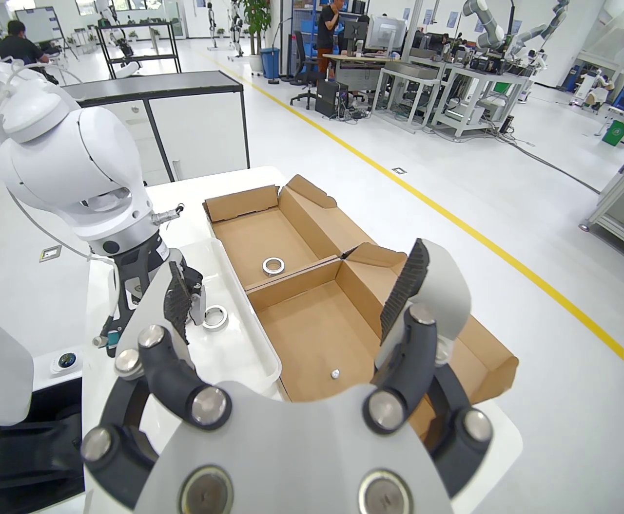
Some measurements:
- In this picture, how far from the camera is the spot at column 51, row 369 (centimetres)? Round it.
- 63 cm
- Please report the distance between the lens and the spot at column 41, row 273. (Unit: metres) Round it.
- 1.33 m
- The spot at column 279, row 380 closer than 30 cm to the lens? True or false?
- false
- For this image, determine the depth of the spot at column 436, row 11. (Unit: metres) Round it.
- 4.37 m
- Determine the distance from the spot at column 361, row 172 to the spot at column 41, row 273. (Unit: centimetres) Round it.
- 252 cm
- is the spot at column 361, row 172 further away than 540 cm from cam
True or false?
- false
